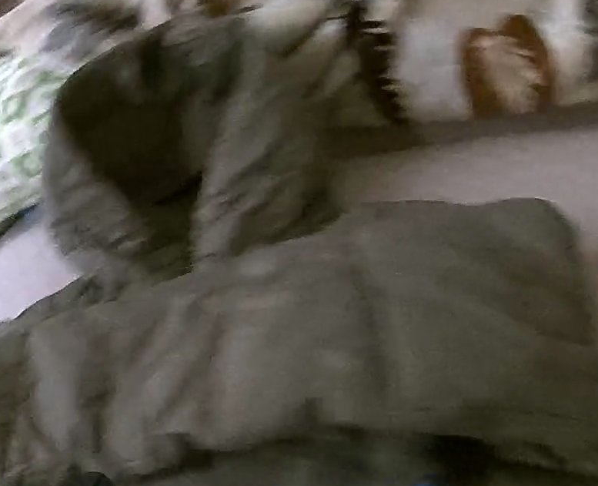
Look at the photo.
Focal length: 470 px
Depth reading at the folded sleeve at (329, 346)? Around 17.2 centimetres.
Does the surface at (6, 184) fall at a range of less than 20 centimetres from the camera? No
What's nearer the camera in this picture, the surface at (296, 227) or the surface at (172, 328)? The surface at (172, 328) is the nearer one.
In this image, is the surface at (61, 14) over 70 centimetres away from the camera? No
